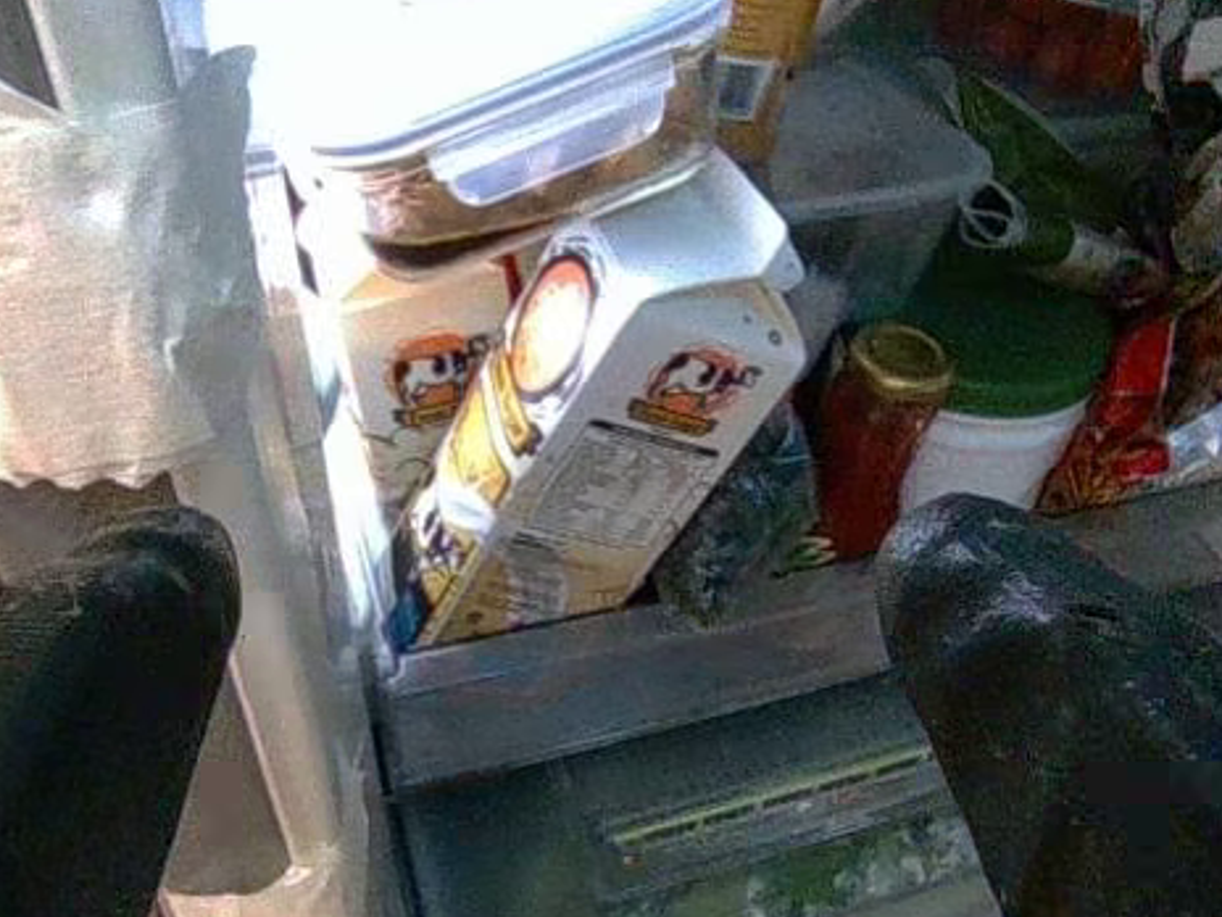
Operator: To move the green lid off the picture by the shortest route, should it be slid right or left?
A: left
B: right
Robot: B
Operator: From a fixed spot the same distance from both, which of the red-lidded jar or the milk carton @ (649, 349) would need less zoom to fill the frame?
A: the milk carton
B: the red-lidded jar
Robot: A
